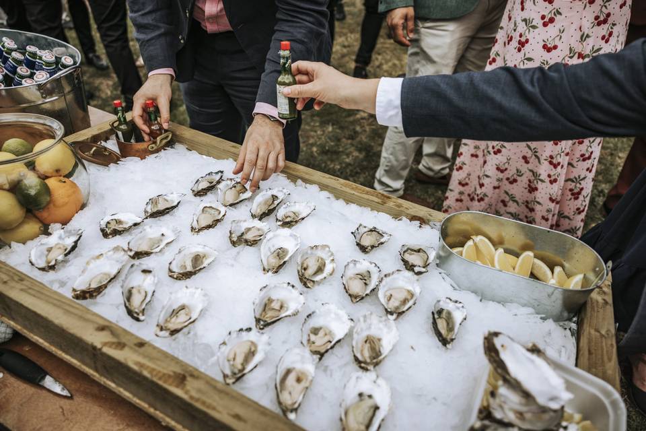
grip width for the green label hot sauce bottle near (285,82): 3.4 centimetres
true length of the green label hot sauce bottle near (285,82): 13.6 centimetres
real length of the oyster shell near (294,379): 8.4 centimetres
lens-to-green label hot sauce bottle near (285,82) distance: 84.0 centimetres
